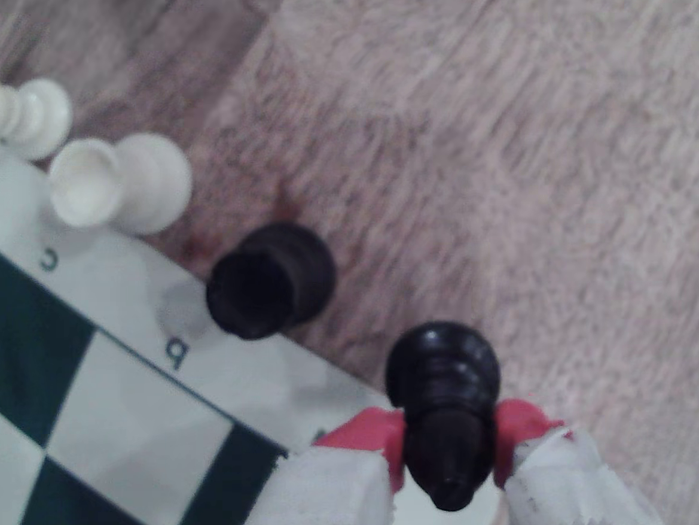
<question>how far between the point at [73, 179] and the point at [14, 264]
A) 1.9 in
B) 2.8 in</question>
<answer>A) 1.9 in</answer>
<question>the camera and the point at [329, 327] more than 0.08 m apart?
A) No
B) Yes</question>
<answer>B) Yes</answer>
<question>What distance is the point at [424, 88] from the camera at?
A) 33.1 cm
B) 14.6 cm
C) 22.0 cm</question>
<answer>B) 14.6 cm</answer>
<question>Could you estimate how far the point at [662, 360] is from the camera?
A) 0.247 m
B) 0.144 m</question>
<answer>B) 0.144 m</answer>
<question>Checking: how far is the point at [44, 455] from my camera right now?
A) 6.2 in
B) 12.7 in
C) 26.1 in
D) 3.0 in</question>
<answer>A) 6.2 in</answer>
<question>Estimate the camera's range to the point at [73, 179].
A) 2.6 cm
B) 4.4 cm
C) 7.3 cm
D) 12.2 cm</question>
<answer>D) 12.2 cm</answer>
